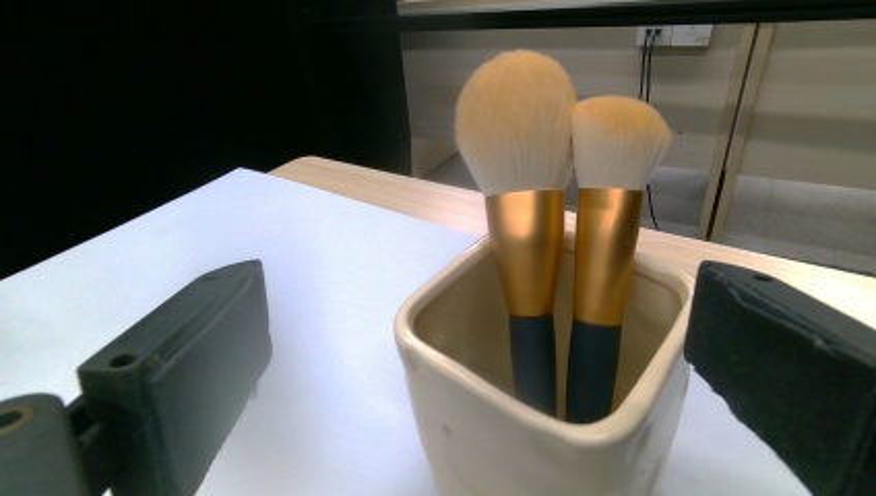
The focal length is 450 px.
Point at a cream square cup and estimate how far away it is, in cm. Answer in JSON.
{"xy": [507, 451], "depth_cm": 12.6}
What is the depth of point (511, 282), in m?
0.165
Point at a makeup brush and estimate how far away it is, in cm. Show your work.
Location: (622, 137)
Opposite edges: (616, 369), (622, 99)
Apparent size = sqrt((622 - 616)^2 + (369 - 99)^2) = 270 px
Real size ≈ 9.1 cm
Distance from the camera = focal length * real size / apparent size = 450 * 9.1 / 270 = 15.2 cm
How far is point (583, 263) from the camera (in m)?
0.155
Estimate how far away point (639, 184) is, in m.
0.148
